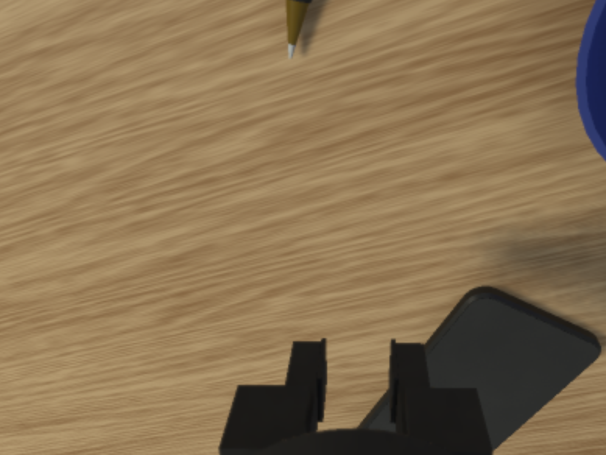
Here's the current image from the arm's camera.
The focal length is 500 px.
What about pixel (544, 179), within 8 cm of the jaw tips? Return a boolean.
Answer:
false
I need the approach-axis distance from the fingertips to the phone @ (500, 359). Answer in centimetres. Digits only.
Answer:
7.2
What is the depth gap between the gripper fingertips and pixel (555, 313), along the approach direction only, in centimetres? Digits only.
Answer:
7.6
